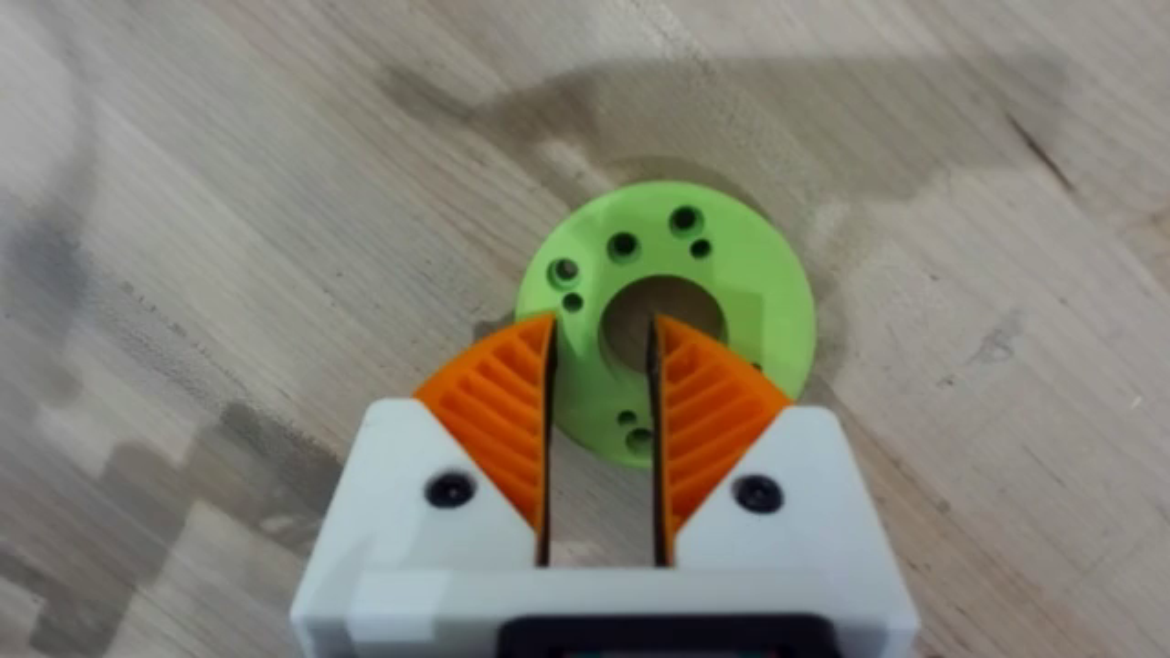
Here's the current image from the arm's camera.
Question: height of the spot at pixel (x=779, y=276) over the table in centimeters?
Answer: 2.0

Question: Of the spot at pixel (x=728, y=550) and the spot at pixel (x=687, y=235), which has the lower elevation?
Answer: spot at pixel (x=687, y=235)

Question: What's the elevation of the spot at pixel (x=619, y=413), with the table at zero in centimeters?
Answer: 3.8

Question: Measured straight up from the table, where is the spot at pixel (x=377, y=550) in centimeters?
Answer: 12.8

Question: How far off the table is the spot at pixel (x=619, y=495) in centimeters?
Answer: 0.0

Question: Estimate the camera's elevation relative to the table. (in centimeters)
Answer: 21.0

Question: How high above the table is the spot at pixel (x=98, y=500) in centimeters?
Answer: 0.0

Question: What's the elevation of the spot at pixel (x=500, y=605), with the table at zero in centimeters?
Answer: 13.8

